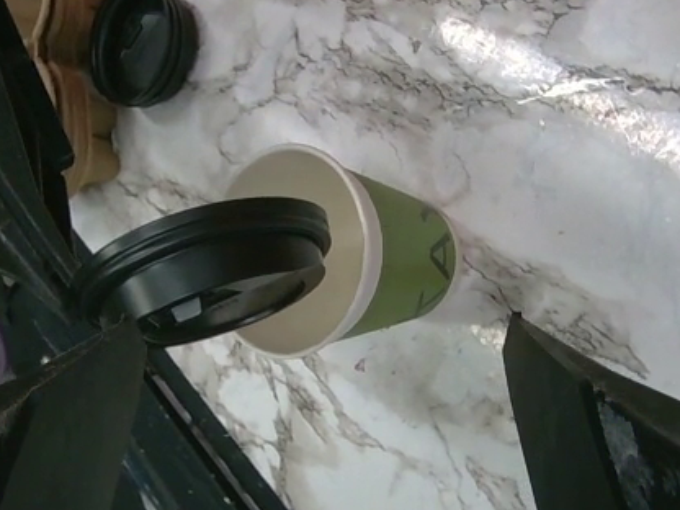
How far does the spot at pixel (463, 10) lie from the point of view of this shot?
13.5 inches.
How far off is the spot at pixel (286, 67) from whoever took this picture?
16.4 inches.
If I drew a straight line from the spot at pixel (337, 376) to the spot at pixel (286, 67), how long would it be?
7.9 inches.
